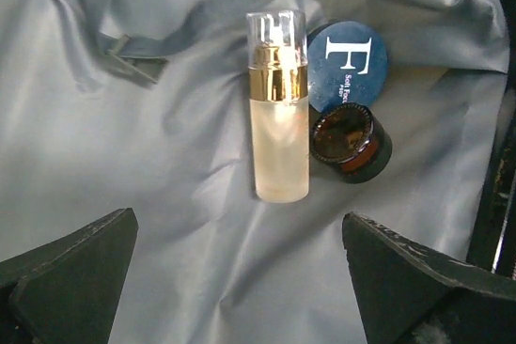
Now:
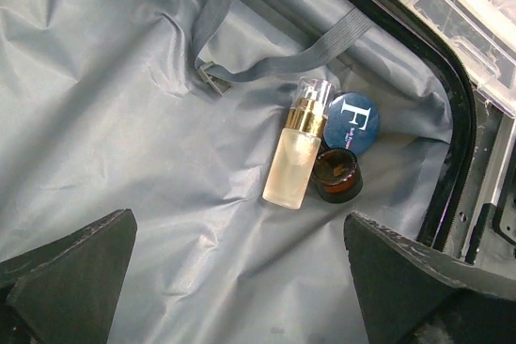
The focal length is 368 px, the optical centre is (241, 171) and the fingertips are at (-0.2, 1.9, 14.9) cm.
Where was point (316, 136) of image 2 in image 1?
[299, 100]
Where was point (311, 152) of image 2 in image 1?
[299, 124]
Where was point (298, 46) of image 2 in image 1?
out of view
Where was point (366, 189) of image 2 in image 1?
[393, 157]
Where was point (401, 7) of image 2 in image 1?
out of view
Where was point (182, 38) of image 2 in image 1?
[69, 12]
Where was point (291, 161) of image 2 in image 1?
[277, 143]
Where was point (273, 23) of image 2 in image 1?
out of view
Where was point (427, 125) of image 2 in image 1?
[466, 47]
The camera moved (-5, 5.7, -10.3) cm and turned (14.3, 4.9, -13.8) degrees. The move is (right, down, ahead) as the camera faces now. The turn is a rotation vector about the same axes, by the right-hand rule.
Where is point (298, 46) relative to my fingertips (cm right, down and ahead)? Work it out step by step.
In image 1: out of view, so can't triangulate
Depth by eye ≈ 35.3 cm
Right of the camera = (x − centre x) × depth ÷ focal length = (298 − 241) × 35.3 ÷ 368 = 5.5 cm
Down from the camera = (y − centre y) × depth ÷ focal length = (46 − 171) × 35.3 ÷ 368 = -12.0 cm
Offset = (right, down, depth) − fingertips = (5.5, -12.0, 35.3) − (-0.2, 1.9, 14.9) = (5.7, -13.9, 20.4) cm
If I closed now, would that point be between the fingertips? no
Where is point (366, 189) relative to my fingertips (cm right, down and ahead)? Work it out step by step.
In image 1: (393, 157)
Lens distortion: small
Without the rotation = (393, 157) rotated by (-14.3, -4.9, 13.8) degrees = (350, 282)
Parallax in y = 282 − 189 = 93 px
Pixels from centre = 282 − 171 = 111 px
Depth = (focal length × move down − pixels from centre × move ahead) ÷ parallax = (368 × 5.7 − 111 × (-10.3)) ÷ 93 = (2097.6 − (-1143.3)) ÷ 93 = 3240.9 ÷ 93 = 34.8 cm
Right of the camera = (x − centre x) × depth ÷ focal length = (366 − 241) × 34.8 ÷ 368 = 11.8 cm
Down from the camera = (y − centre y) × depth ÷ focal length = (189 − 171) × 34.8 ÷ 368 = 1.7 cm
Offset = (right, down, depth) − fingertips = (11.8, 1.7, 34.8) − (-0.2, 1.9, 14.9) = (12.0, -0.2, 19.9) cm
If I closed now, would that point be between the fingertips? no
